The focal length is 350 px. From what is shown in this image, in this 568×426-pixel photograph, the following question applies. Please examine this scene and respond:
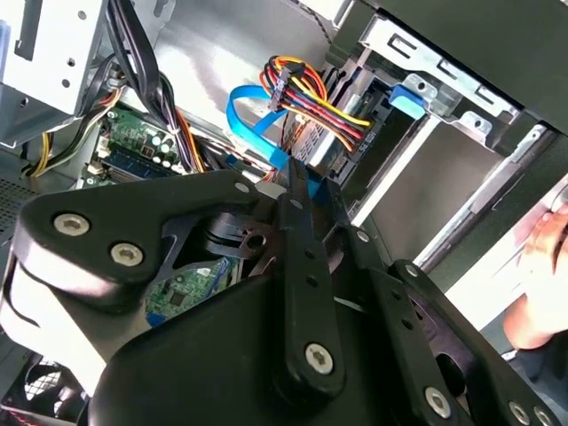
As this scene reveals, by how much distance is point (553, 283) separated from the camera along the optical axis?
1.237ft

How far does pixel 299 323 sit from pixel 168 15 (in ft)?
0.773

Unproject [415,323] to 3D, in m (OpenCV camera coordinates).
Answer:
(0.034, 0.029, 0.088)

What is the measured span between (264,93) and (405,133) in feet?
0.267

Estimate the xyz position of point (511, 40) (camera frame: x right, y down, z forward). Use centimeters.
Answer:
(9.1, -6.8, 13.8)

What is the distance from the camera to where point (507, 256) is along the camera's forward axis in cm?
41.1

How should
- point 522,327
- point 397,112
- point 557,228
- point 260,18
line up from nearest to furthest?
point 397,112
point 260,18
point 557,228
point 522,327

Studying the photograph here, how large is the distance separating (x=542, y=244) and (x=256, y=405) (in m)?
0.422

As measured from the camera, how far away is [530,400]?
86mm

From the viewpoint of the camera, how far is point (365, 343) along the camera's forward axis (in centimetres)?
8.5

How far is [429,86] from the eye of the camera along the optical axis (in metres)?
0.161

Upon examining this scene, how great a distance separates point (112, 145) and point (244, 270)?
255 millimetres

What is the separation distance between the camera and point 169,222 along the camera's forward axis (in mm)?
88

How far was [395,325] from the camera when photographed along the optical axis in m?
0.083

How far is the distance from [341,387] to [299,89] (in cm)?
13.9

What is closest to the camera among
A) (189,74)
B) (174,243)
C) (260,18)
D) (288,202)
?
(174,243)

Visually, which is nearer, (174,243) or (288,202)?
(174,243)

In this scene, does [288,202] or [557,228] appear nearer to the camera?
[288,202]

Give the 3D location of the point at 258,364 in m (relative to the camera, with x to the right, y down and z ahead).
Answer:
(-0.005, 0.030, 0.069)

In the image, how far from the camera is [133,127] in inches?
12.36

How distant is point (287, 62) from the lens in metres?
0.171

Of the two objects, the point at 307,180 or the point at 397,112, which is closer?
the point at 307,180

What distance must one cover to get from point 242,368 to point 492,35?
0.152 m
